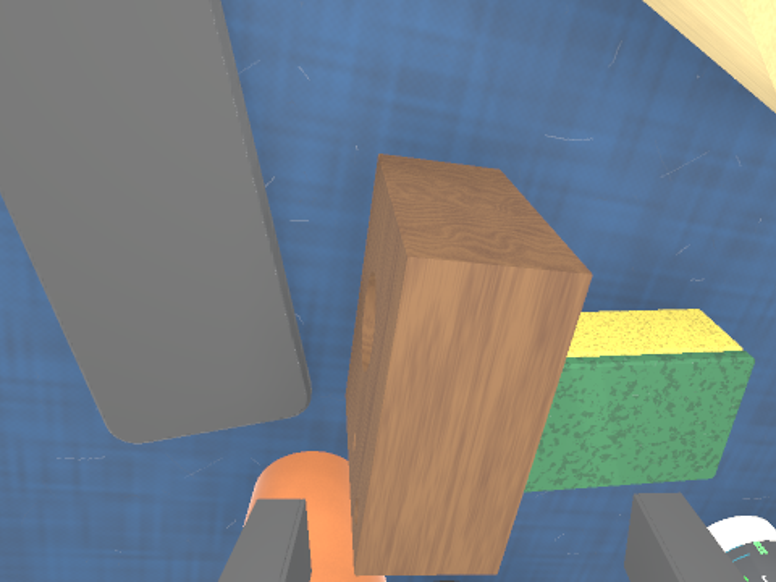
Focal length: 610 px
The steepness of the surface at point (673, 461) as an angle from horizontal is 0 deg.
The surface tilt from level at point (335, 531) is 84 deg.
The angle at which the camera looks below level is 62 deg.
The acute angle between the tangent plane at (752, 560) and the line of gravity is 0 deg.
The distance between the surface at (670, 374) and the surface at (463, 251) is 0.11 m.
